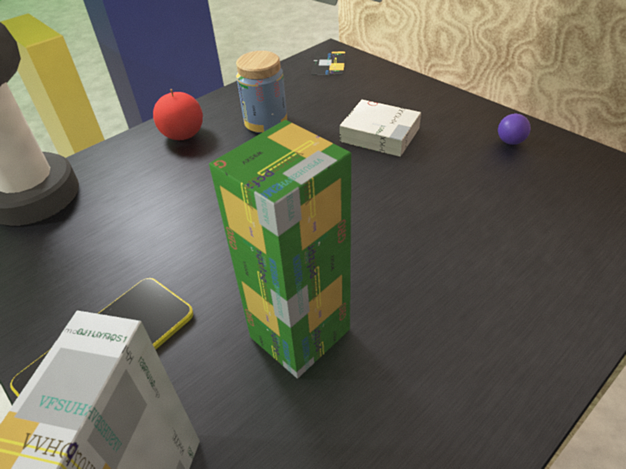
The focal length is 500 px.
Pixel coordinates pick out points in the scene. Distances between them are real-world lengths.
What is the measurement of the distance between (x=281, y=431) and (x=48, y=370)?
0.20 m

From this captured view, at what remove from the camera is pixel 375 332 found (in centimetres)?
46.9

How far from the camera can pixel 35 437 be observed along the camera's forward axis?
240 millimetres

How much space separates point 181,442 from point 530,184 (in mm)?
488

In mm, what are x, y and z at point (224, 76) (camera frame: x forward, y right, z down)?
(2744, -484, -872)

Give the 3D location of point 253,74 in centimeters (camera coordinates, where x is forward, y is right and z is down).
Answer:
(65.3, -7.8, -21.0)

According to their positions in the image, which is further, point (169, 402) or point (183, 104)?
point (183, 104)

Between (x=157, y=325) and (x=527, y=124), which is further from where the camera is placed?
(x=527, y=124)

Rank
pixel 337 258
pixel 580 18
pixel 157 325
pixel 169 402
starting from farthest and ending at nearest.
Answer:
pixel 580 18
pixel 157 325
pixel 337 258
pixel 169 402

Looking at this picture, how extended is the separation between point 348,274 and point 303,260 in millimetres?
75

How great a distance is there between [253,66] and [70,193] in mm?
283

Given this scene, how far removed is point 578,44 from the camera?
2.145 feet

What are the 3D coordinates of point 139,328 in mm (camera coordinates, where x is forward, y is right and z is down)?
(287, -100, 54)

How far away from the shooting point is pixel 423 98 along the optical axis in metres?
0.77

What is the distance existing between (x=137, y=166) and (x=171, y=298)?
257 millimetres

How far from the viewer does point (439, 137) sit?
0.69 metres

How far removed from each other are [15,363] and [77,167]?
307 mm

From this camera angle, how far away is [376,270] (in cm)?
52.3

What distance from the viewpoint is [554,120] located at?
2.405 ft

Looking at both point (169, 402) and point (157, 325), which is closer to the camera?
point (169, 402)

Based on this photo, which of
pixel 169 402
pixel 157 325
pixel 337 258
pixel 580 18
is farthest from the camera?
pixel 580 18

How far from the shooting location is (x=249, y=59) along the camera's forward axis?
0.67 metres

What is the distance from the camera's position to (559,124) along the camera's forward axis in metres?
0.73
